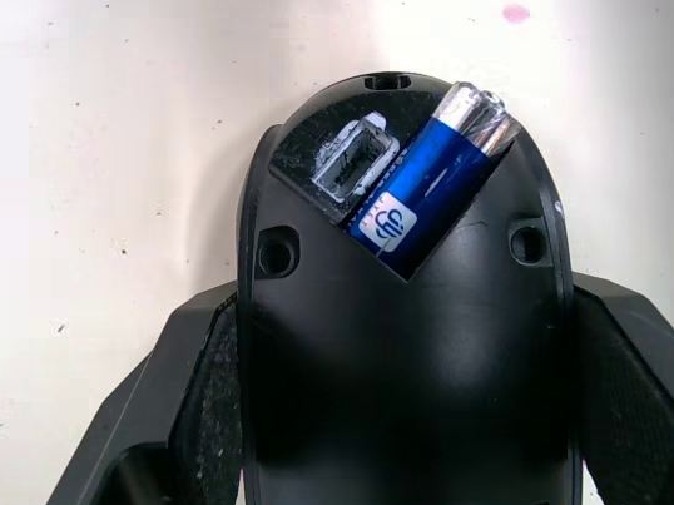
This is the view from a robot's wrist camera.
| lens-to-surface at (x=445, y=148) distance | 79 millimetres |
| depth reading for the surface at (x=353, y=73) | 111 millimetres |
| closer: the surface at (x=419, y=308) or the surface at (x=258, y=77) | the surface at (x=419, y=308) |
| depth of the tiny receiver at (x=352, y=163) | 82 millimetres |
| the blue cylindrical battery at (x=431, y=183) range from camera | 79 millimetres |
